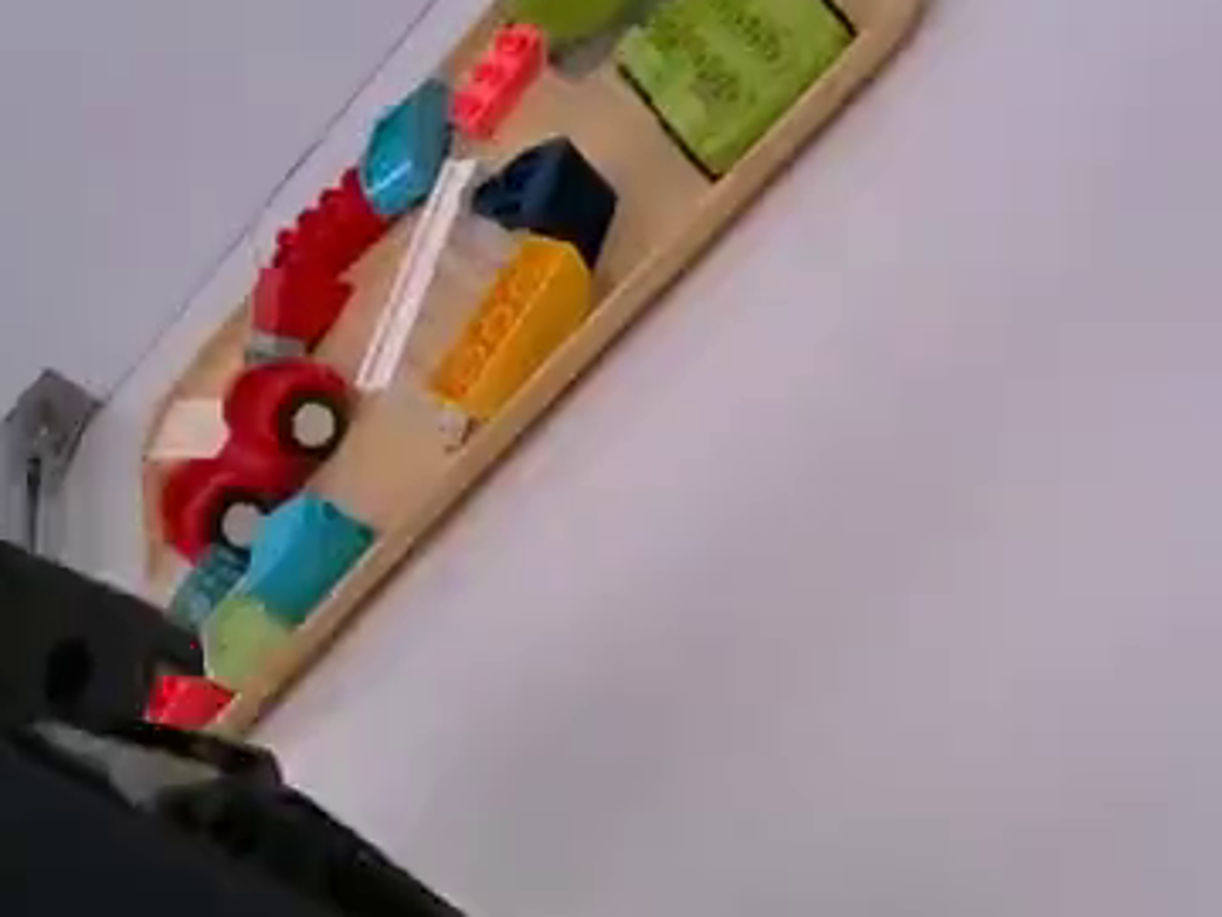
### Treating the image as a 2D array with row 0 at the bottom, is the orange block seen at (510, 324) in a higher-numbered row than the green block seen at (731, 52)?
no

### After a horizontal flip of the image, would the green block seen at (731, 52) sit on the left side of the orange block seen at (510, 324)?
yes

### After the wrist spins the camera half a turn around its viewing axis, where would the green block seen at (731, 52) be relative to the orange block seen at (510, 324): left or right?
left

